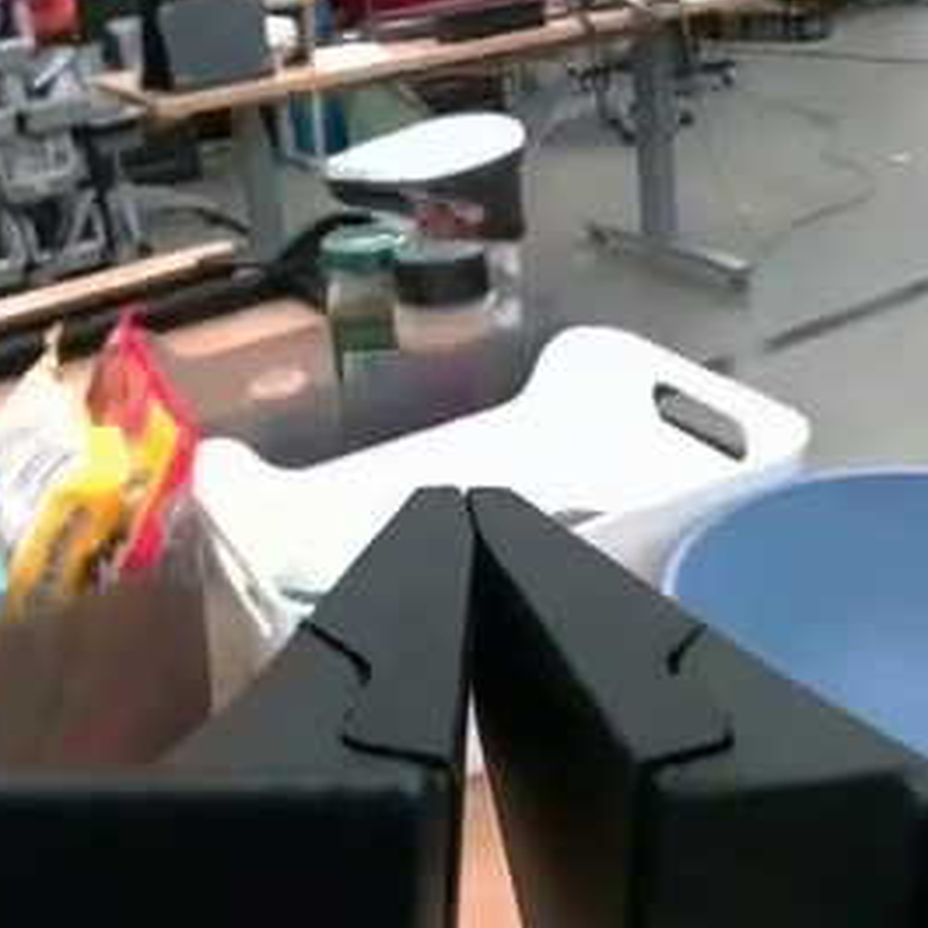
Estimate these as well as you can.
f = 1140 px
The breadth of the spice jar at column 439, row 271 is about 4.3 centimetres.
